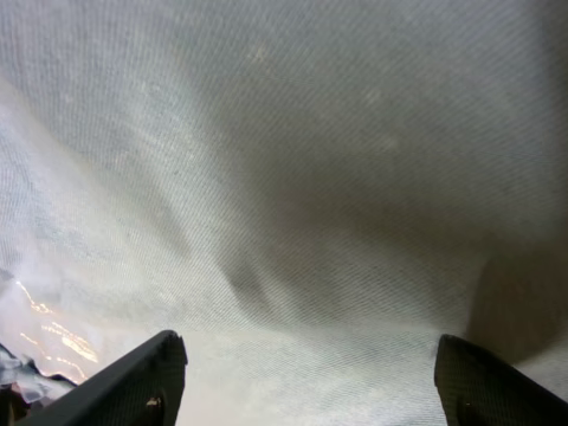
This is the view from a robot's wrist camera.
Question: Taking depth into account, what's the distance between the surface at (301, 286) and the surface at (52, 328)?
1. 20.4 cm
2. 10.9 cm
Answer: 1

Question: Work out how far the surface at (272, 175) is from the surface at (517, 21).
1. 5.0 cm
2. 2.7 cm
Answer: 1

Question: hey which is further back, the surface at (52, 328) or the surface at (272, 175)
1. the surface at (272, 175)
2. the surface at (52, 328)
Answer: 2

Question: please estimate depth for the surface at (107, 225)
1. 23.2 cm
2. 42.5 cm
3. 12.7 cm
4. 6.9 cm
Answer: 3

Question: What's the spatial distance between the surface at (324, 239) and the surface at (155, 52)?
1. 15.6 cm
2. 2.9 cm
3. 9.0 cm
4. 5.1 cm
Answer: 4

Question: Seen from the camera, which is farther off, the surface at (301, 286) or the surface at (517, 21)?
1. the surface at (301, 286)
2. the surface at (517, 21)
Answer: 1

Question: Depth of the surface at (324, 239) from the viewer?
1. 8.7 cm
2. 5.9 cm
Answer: 1

